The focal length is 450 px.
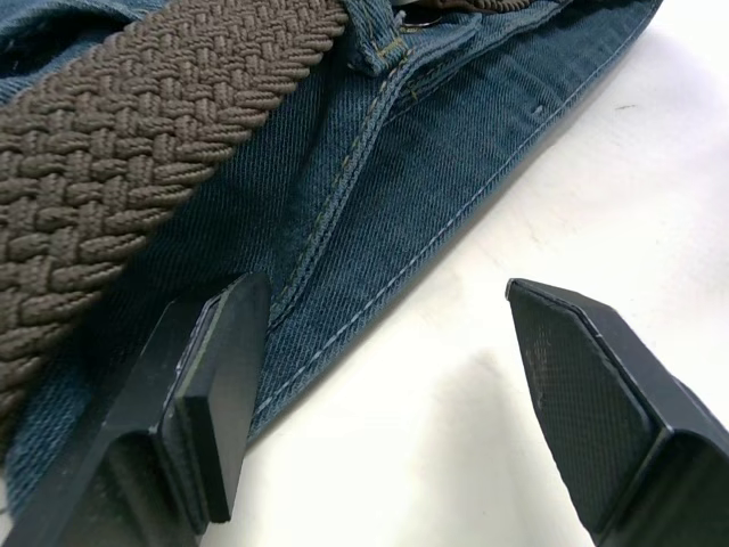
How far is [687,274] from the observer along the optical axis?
0.16m

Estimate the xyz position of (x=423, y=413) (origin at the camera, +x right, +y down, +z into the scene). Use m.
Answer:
(0.016, 0.035, 0.110)

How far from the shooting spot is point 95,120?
6.3 centimetres

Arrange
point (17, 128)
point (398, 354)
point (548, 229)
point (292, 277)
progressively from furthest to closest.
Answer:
point (548, 229) > point (398, 354) > point (292, 277) > point (17, 128)

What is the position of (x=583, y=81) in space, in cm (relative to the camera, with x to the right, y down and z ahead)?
(8.6, -7.3, 17.0)

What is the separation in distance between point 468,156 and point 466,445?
0.08 metres

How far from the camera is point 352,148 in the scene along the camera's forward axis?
0.10m

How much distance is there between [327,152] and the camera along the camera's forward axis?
99 millimetres

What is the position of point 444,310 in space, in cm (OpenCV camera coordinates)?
(2.4, 1.1, 12.7)

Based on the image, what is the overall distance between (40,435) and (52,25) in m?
0.08

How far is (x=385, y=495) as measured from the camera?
9.9 centimetres

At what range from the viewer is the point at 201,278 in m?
0.09

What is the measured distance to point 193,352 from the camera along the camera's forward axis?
0.197 feet

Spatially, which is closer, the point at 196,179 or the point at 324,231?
the point at 196,179

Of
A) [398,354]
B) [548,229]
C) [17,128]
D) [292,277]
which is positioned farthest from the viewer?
[548,229]

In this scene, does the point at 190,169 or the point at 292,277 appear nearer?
the point at 190,169

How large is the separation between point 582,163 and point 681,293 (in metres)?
0.06

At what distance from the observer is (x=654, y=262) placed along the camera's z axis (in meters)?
0.16

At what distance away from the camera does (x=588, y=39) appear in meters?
0.19

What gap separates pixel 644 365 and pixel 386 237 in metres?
0.06

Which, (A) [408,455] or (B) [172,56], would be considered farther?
(A) [408,455]

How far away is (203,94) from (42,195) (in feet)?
0.10

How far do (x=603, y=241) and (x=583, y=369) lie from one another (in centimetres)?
10.5
